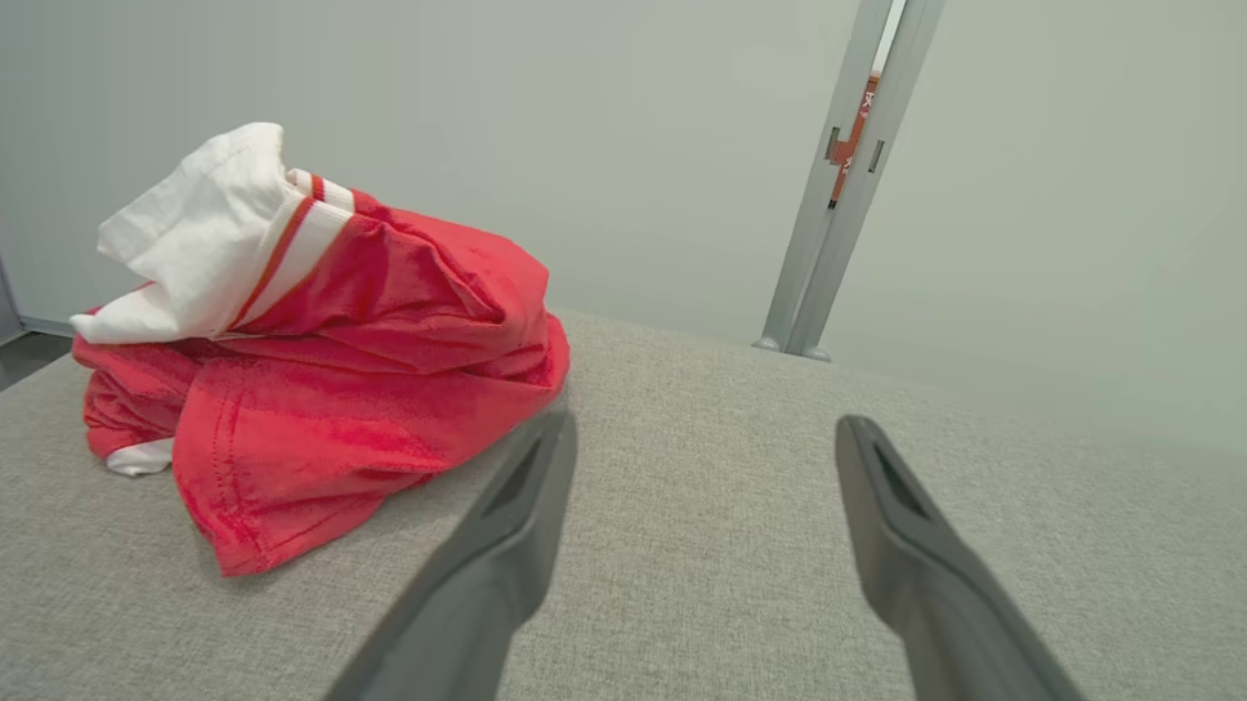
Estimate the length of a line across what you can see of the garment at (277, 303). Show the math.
Physical size ≈ 14.8 cm
Edge pixels: (178, 166), (410, 486)
Size in pixels = sqrt((410 - 178)^2 + (486 - 166)^2) = 395 px
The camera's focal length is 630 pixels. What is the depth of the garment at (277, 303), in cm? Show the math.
Depth = focal length * physical size / size in pixels = 630 * 14.8 / 395 = 23.6 cm
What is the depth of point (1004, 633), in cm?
6.6
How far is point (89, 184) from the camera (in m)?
0.693
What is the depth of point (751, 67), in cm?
64.6
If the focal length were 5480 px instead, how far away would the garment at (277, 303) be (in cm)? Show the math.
Depth = focal length * physical size / size in pixels = 5480 * 14.8 / 395 = 205.3 cm
